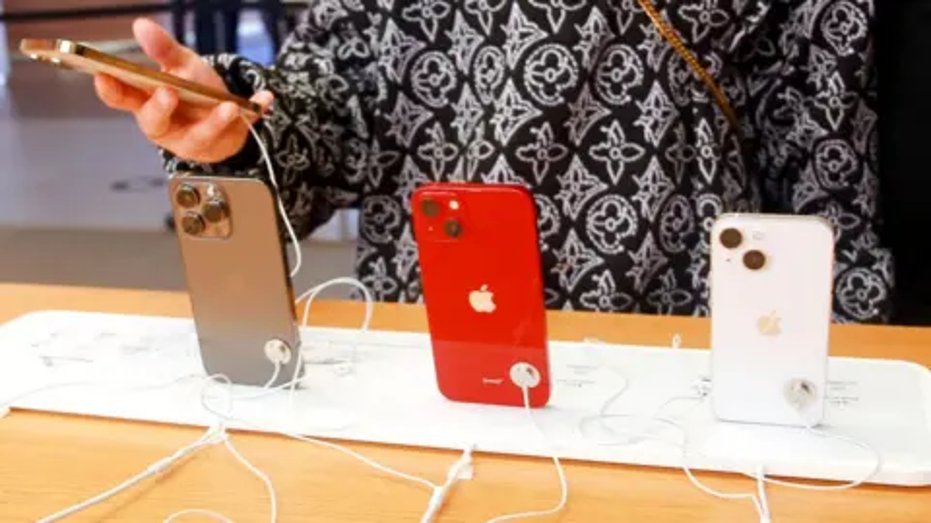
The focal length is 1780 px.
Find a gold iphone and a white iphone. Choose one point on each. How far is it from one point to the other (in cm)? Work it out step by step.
Gold iphone: at (128, 72), depth ≈ 117.1 cm
White iphone: at (770, 318), depth ≈ 109.4 cm
Offset across the image ≈ 43.9 cm
Depth offset = 117.1 − 109.4 = 7.7 cm
Total distance = √(offset across the image² + depth offset²) = √(43.9² + 7.7²) = 44.6 cm
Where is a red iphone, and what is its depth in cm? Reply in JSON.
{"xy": [483, 291], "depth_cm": 113.8}
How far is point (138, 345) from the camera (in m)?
1.290
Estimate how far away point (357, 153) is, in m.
1.601
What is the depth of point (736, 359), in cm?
111.3
